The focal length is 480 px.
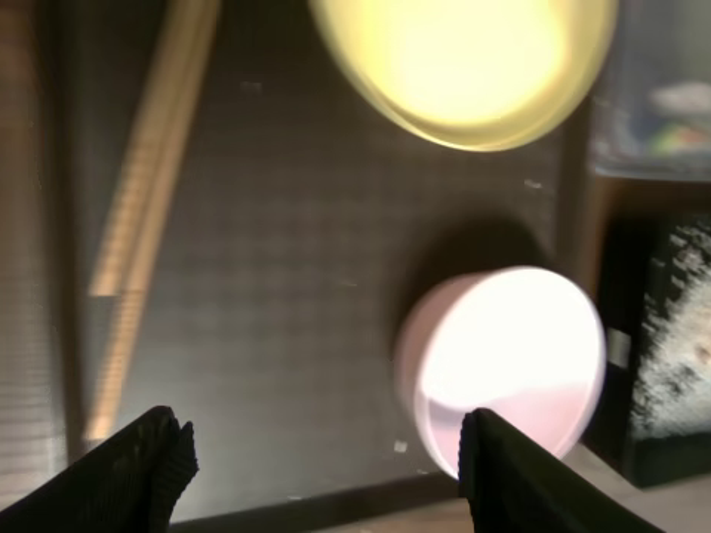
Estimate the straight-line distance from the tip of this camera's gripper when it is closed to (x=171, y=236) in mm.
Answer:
155

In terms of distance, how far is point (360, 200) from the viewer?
25.8cm

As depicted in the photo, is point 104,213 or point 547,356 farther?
point 547,356

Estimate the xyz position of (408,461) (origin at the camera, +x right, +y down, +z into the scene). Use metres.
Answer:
(0.031, 0.119, 0.297)

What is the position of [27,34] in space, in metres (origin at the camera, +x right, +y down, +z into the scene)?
(-0.134, -0.095, 0.184)

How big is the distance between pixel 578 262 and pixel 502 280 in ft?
0.278

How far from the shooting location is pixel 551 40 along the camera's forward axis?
0.953 feet

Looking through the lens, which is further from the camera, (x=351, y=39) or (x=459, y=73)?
(x=459, y=73)

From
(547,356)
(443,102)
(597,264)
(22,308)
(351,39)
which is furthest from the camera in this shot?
(597,264)

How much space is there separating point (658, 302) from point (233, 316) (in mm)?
285

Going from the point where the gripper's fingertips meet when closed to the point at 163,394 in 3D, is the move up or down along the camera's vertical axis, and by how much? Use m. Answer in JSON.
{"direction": "down", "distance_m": 0.029}

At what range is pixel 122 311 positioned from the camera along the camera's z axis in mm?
215

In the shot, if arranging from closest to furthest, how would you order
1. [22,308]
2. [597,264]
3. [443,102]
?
[22,308]
[443,102]
[597,264]

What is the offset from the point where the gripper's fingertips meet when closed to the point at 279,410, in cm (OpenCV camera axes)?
(-3.2, 4.4, 16.2)

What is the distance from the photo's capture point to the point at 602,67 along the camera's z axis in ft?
1.030

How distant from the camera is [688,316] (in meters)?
0.363

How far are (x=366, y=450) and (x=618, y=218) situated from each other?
22.8 centimetres

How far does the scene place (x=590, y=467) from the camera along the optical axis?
0.366 m

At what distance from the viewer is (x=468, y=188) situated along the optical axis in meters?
0.286

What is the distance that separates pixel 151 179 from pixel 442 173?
15.6 cm

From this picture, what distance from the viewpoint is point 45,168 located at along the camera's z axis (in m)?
0.193

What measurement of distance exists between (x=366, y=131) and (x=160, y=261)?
4.87 inches

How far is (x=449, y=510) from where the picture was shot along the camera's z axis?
31.6 cm

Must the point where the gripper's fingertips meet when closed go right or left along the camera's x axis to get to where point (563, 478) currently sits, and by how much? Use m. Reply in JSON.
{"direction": "right", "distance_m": 0.037}

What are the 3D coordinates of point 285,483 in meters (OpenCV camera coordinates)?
(-0.039, 0.121, 0.264)

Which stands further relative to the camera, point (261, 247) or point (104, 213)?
point (261, 247)

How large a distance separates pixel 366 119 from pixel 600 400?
0.252 metres
